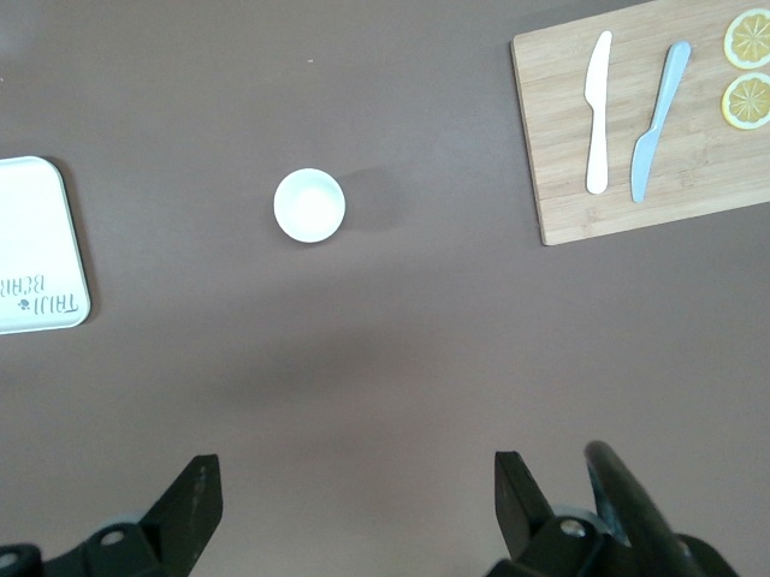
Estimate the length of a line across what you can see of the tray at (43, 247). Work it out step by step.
Actual size ≈ 22.1 cm
Edges: (45, 160), (45, 329)
Size in the image = 329 - 160 = 169 px
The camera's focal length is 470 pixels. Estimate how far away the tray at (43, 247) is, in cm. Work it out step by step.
Distance = focal length · actual size / size in the image = 470 · 22.1 / 169 = 61.5 cm
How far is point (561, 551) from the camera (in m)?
0.096
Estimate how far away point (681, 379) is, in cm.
58.0
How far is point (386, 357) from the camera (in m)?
0.597
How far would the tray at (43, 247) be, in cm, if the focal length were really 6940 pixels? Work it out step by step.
Distance = focal length · actual size / size in the image = 6940 · 22.1 / 169 = 907.5 cm
